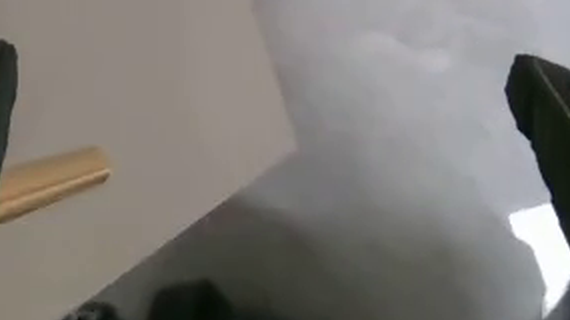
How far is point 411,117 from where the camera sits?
71.0cm

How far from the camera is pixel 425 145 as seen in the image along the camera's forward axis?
2.328ft

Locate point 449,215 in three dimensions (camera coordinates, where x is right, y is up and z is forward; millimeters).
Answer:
(169, -56, 714)

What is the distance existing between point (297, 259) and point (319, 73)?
0.214 metres

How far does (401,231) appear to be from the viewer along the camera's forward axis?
729mm

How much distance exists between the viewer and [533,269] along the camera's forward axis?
2.299 feet

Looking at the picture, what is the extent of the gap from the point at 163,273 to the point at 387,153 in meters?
0.308

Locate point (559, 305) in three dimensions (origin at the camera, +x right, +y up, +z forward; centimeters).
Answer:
(27.2, -14.3, 70.1)

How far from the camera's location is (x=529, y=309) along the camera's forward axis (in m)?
0.710

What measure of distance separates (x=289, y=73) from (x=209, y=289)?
0.266m

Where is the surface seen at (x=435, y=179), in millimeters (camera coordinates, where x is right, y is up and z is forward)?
(155, -19, 711)

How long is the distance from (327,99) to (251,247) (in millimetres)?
195

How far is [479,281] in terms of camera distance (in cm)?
71.8

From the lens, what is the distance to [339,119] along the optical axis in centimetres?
73.0

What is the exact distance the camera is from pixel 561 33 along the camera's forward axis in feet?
2.203

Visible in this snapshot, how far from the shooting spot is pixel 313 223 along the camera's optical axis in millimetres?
751

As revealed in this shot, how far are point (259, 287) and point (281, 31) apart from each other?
0.980 feet
